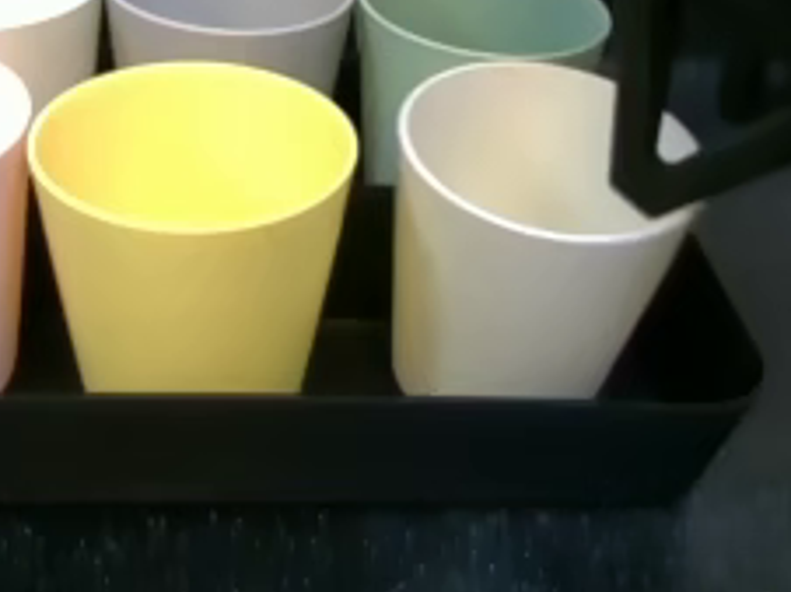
The black tray at <351, 443> doesn't move. Which way, right or left, does the yellow cup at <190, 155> need to travel in the image to reach it?
[A] left
[B] right
B
At a 8 centimetres opening, is the yellow cup too wide for the gripper fingers?
[A] Yes
[B] No
B
Assuming the yellow cup stays put, should the black tray at <351, 443> be carried down or up in the picture to reach it?
[A] up
[B] down
A
